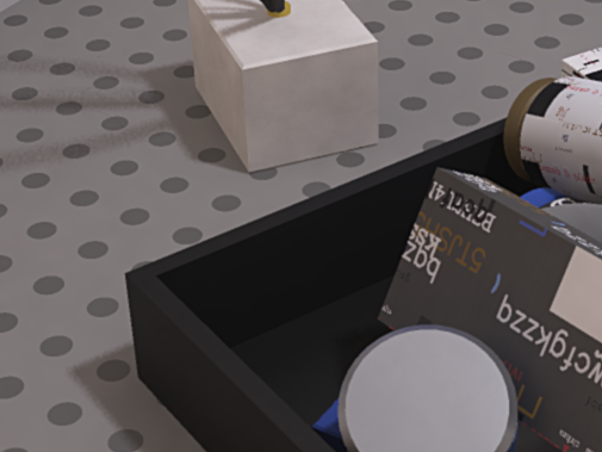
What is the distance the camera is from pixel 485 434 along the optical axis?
2.374 feet

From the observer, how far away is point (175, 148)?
1096 mm

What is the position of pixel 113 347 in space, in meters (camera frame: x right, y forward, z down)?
(-0.111, 0.917, 0.072)

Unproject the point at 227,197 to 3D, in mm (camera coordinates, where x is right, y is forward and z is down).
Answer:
(-50, 1043, -19)

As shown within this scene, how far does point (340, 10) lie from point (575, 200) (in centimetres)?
25.6

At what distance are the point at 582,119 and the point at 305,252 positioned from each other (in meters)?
0.176

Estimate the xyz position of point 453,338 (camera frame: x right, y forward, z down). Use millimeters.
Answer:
(73, 746, 54)

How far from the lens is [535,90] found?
0.938m

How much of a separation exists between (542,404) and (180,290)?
8.77 inches

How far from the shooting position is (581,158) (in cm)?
88.7

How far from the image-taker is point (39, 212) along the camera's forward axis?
1.036 metres

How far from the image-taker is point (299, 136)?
3.486 feet

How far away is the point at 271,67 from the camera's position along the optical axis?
1025 millimetres

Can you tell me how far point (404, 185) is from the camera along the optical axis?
0.928 meters

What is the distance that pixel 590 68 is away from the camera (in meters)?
1.107
